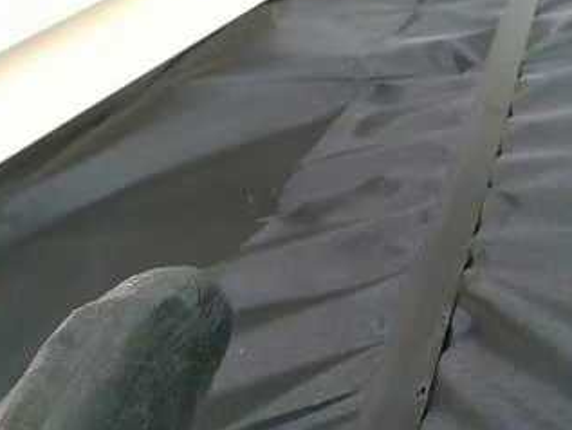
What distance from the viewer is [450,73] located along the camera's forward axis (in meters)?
0.348

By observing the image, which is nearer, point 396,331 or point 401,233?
point 396,331

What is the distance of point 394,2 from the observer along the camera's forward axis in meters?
0.451

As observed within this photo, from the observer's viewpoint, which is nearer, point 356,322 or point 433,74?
point 356,322

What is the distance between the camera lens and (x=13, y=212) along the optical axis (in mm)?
363

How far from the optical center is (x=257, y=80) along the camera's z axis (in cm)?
40.8

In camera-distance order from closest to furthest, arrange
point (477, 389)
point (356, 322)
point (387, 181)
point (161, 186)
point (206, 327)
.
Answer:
point (206, 327)
point (477, 389)
point (356, 322)
point (387, 181)
point (161, 186)

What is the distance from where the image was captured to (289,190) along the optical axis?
0.307 metres

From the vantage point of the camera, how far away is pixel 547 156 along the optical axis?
26.2 cm

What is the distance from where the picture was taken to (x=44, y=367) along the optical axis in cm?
7.2

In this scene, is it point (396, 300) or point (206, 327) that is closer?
point (206, 327)

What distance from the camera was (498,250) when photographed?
0.753 ft

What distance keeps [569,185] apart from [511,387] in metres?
0.089

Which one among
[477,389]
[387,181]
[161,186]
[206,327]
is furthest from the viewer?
[161,186]

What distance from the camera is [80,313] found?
82mm

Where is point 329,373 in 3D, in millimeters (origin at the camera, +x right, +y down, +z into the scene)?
(13, 47, 214)

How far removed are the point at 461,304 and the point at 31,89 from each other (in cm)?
29.9

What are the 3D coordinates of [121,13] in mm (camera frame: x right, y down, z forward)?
(-97, -120, 448)

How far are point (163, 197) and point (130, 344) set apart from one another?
26.0 cm

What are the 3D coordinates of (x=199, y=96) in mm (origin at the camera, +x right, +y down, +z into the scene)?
(-47, -65, 412)

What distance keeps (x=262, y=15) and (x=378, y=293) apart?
1.013 feet

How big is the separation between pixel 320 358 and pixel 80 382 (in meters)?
0.156

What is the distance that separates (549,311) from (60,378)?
162 mm
